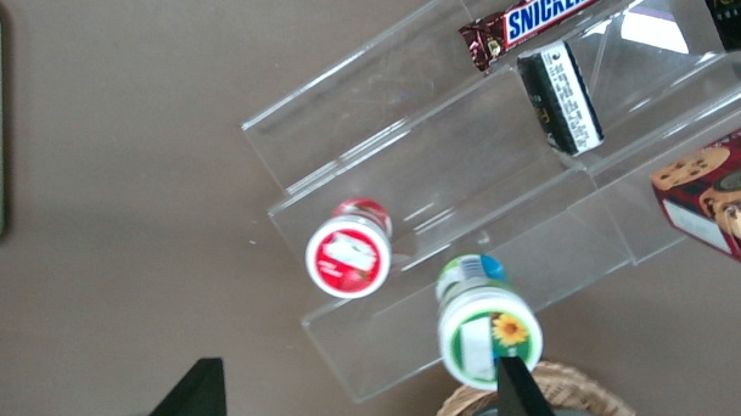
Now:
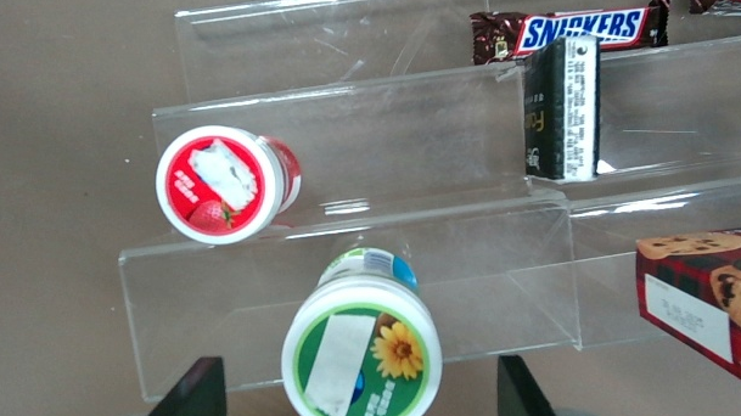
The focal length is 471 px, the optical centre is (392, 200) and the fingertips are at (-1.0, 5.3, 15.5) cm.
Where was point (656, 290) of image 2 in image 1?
[673, 210]
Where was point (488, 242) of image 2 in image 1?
[540, 219]
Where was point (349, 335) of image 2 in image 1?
[477, 332]
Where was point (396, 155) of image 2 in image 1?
[449, 171]
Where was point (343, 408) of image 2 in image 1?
[489, 372]
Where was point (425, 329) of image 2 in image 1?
[520, 310]
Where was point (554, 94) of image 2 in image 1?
[547, 95]
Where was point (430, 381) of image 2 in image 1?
[534, 339]
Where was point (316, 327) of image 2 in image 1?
[457, 335]
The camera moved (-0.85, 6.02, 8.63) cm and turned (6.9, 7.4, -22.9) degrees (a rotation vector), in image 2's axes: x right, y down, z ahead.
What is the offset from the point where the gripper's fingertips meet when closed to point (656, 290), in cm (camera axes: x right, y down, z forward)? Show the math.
Match in image 1: (673, 210)
Lens distortion: small
Without the rotation = (673, 210) rotated by (-6.9, -7.4, 22.9) degrees = (567, 356)
Disparity in x = 567 - 656 = -89 px
Pixels from centre = 567 - 392 = 175 px
Depth = (focal length * move right - pixels from centre * move ahead) / disparity = (471 * (-0.85) - 175 * 8.63) / (-89) = (-400.35 - 1510.25) / (-89) = -1910.6 / (-89) = 21.5 cm
Right of the camera: about 12.2 cm
Down from the camera: about 4.2 cm
From the fingertips = (right, down, depth) - fingertips = (12.2, 4.2, 21.5) - (-1.0, 5.3, 15.5) = (13.2, -1.1, 6.0) cm
Is that point where the fingertips would close? no
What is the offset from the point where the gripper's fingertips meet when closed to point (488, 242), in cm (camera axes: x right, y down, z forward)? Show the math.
Match in image 1: (540, 219)
Lens distortion: small
Without the rotation = (540, 219) rotated by (-6.9, -7.4, 22.9) degrees = (449, 317)
Disparity in y = 317 - 242 = 75 px
Pixels from centre = 317 - 200 = 117 px
Depth = (focal length * move down - pixels from centre * move ahead) / disparity = (471 * 6.02 - 117 * 8.63) / 75 = (2835.42 - 1009.71) / 75 = 1825.71 / 75 = 24.3 cm
Right of the camera = (x - centre x) * depth / focal length = (488 - 392) * 24.3 / 471 = 5.0 cm
Down from the camera = (y - centre y) * depth / focal length = (242 - 200) * 24.3 / 471 = 2.2 cm
From the fingertips = (right, down, depth) - fingertips = (5.0, 2.2, 24.3) - (-1.0, 5.3, 15.5) = (6.0, -3.1, 8.8) cm
Is that point where the fingertips would close? no
